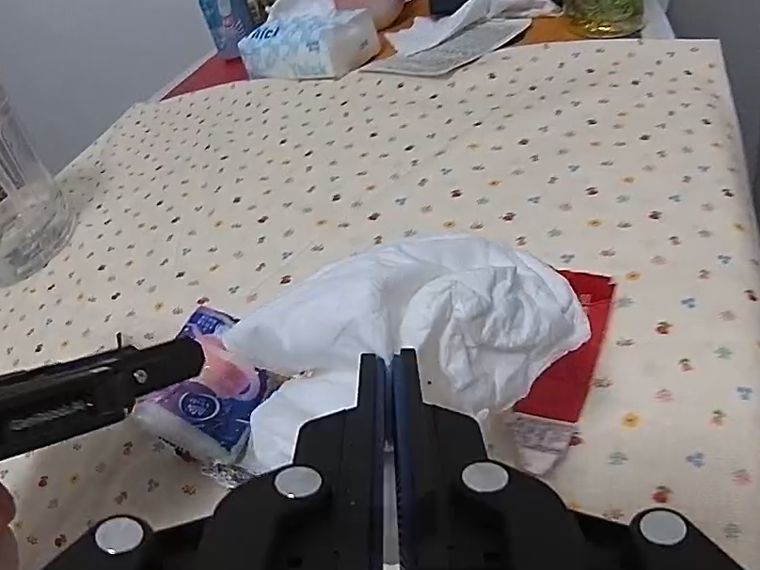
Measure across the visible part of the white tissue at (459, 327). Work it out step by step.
Actual size ≈ 8.8 cm
Opposite edges: (267, 369), (578, 302)
Apparent size = √((578 − 267)² + (369 − 302)²) = 318 px
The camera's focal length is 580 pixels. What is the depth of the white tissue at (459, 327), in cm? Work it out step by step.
Depth = focal length × actual size / apparent size = 580 × 8.8 / 318 = 16.1 cm
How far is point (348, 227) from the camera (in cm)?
38.3
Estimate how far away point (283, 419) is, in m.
0.132
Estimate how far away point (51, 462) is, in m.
0.273
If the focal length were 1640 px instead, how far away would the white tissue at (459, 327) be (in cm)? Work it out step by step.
Depth = focal length × actual size / apparent size = 1640 × 8.8 / 318 = 45.4 cm
